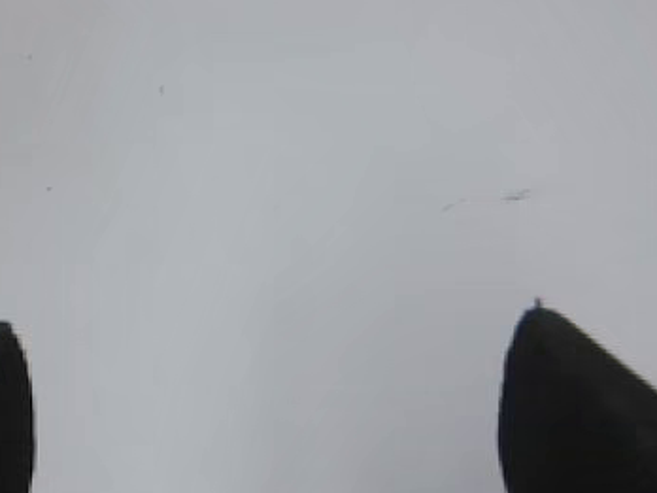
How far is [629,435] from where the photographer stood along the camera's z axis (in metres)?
0.090

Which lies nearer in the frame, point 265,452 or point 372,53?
point 265,452

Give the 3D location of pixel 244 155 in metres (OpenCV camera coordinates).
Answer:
(-0.037, -0.040, 0.402)

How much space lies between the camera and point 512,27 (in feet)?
1.466

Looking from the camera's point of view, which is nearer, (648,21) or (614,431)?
(614,431)

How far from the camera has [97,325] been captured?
358 millimetres

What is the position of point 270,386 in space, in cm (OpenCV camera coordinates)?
(-2.2, 5.2, 34.9)

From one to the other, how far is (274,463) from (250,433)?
0.56 inches

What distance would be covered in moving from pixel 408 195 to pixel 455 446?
0.357 ft

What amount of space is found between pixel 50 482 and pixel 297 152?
0.554 feet

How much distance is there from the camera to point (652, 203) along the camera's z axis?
398 millimetres

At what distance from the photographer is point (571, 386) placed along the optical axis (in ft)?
0.328

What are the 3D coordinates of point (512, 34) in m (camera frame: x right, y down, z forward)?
(0.088, -0.101, 0.444)

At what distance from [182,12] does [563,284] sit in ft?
0.722

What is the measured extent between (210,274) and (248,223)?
0.092 ft

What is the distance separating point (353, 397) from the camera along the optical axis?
0.349 meters

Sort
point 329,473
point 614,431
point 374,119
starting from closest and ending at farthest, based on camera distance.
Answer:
point 614,431 < point 329,473 < point 374,119

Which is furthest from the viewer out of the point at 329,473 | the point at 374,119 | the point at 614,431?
the point at 374,119

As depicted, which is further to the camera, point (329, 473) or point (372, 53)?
point (372, 53)

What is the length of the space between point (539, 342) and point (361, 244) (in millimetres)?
273

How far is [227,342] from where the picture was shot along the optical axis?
35.7cm

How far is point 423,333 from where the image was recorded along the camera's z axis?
36.3cm

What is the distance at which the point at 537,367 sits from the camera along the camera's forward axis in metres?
0.108
